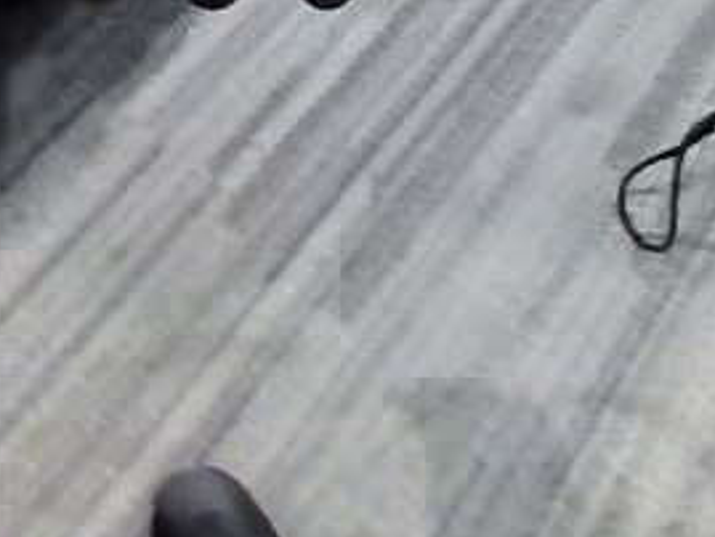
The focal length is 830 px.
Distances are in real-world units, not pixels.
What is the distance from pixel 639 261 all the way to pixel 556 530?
188 millimetres

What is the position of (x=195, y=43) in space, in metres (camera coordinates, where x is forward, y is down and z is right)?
(0.622, -0.174, -0.126)

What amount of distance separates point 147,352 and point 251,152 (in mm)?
158

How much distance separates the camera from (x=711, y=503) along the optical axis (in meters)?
0.540

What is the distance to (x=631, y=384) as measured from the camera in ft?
1.840

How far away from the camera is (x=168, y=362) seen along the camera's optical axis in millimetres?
543

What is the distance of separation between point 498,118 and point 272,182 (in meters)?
0.177

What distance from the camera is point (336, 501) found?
0.526 metres

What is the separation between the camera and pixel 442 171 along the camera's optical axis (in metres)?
0.602

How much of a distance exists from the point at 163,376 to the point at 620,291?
0.311 metres

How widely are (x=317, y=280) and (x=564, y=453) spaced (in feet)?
0.624

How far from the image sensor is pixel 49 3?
0.193ft

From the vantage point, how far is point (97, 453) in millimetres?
525

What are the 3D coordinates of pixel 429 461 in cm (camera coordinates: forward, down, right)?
(53.7, 11.8, 4.4)

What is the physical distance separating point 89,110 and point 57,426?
0.225 metres

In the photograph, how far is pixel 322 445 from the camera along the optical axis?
0.535 metres

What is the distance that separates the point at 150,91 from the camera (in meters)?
0.605

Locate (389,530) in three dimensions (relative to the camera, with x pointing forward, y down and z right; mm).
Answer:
(523, 155, 18)
